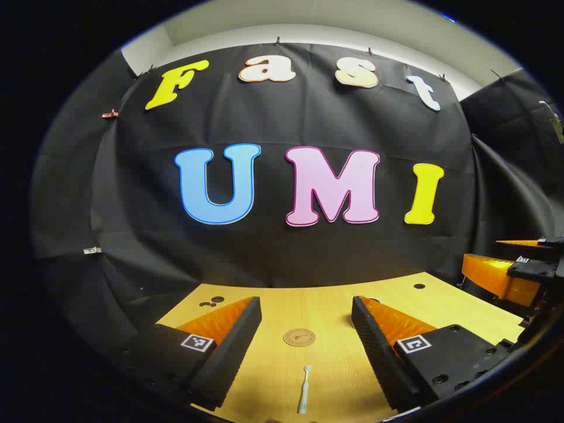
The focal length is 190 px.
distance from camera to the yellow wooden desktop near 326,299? 603 millimeters
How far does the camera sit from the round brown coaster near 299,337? 395 millimeters
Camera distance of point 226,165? 648 millimeters
